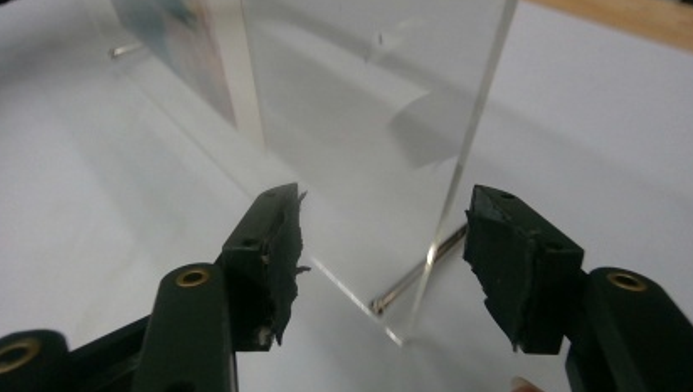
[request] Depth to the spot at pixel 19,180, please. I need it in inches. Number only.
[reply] 9.9
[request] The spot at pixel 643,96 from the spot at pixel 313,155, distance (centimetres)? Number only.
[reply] 20.7
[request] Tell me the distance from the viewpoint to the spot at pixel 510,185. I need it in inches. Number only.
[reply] 7.8
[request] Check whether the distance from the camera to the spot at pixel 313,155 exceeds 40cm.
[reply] no
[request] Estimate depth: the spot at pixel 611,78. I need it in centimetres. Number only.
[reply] 23.6
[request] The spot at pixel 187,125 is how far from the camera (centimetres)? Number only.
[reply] 26.3
